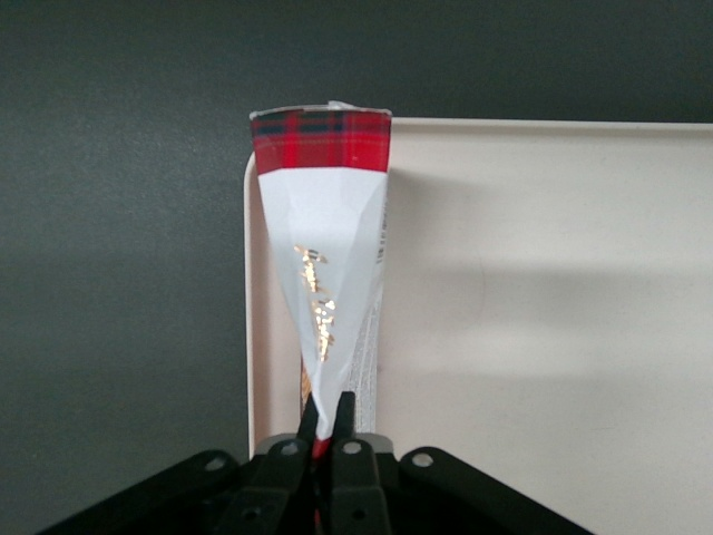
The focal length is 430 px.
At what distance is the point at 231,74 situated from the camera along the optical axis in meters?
0.22

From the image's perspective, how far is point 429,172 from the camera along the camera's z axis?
0.728ft

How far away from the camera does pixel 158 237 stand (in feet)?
0.74

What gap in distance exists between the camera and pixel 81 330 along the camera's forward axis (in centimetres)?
23.3

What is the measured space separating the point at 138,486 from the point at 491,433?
7.43 inches

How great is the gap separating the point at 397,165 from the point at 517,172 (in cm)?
6.2

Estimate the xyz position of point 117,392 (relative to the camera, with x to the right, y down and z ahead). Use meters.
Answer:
(-0.134, 0.066, 0.237)

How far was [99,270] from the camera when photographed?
0.23m

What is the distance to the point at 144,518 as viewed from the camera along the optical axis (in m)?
0.09

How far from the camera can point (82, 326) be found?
0.23 metres

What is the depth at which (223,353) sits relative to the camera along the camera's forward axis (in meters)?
0.23

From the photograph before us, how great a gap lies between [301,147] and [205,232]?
0.394 feet

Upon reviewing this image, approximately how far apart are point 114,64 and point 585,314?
0.906 feet

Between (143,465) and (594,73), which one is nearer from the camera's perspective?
(594,73)

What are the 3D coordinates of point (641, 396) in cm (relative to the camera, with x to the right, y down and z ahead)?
(15.4, 6.7, 23.4)

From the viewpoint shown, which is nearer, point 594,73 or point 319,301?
point 319,301

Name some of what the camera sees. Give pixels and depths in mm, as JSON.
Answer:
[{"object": "box", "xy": [323, 255], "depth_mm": 125}, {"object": "tray", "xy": [536, 334], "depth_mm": 231}]
